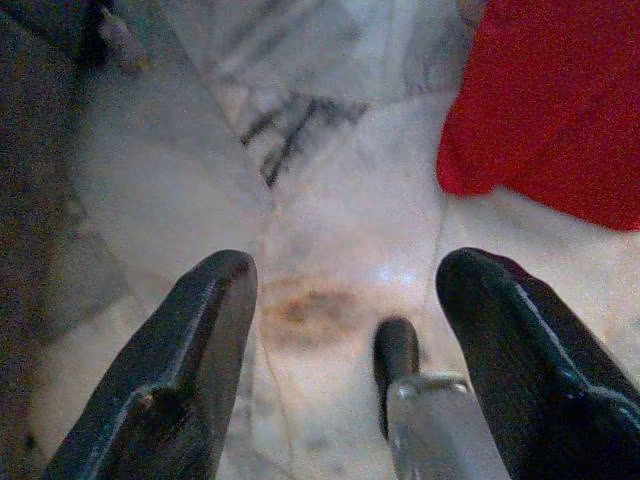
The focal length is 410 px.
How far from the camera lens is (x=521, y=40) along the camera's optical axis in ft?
1.369

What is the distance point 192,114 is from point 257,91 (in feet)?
0.383

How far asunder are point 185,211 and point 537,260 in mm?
562

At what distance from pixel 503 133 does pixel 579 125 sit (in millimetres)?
80

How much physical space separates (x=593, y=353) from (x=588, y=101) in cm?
46.3

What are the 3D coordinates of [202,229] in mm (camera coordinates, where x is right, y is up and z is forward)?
(-197, 12, 659)

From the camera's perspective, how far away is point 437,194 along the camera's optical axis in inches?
24.64

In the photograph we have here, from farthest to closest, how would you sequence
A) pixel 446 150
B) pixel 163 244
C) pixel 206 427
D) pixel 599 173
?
pixel 163 244
pixel 446 150
pixel 599 173
pixel 206 427

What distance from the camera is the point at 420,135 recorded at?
24.96 inches

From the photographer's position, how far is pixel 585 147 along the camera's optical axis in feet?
1.554

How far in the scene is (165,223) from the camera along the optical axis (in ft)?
2.194

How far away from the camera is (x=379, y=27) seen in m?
0.650

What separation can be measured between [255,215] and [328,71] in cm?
26.2

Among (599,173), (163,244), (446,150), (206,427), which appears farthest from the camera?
(163,244)

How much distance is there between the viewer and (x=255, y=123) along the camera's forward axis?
661 mm

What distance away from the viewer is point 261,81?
66.4 cm

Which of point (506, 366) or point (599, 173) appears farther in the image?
point (599, 173)

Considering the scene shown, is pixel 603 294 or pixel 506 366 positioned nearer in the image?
pixel 506 366

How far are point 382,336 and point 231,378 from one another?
556mm

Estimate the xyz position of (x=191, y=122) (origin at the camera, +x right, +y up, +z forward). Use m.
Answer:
(-0.220, 0.192, 0.674)

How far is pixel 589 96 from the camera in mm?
416

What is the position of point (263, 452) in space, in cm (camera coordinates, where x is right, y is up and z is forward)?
(-9.4, -34.0, 63.2)

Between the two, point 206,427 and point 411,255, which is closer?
point 206,427
